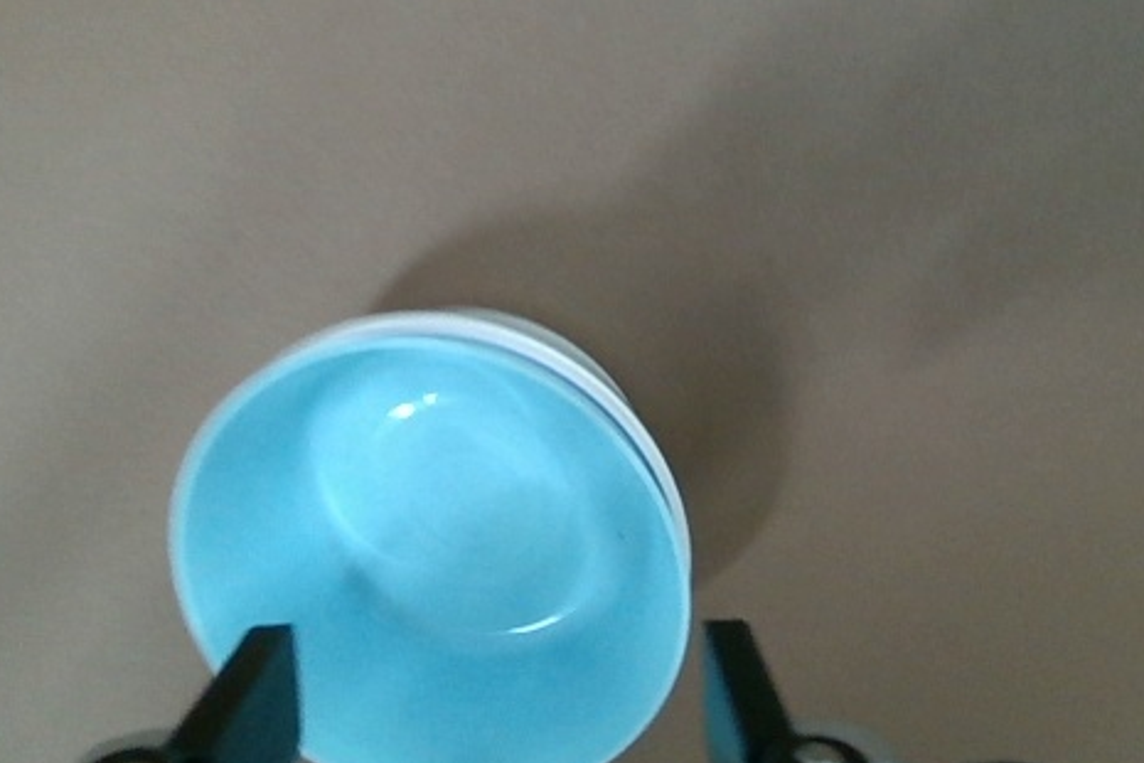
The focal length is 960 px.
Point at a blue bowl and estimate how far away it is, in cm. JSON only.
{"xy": [434, 491], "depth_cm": 24.0}
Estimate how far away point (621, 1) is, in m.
0.225
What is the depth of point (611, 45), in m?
0.229
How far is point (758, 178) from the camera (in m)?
0.231
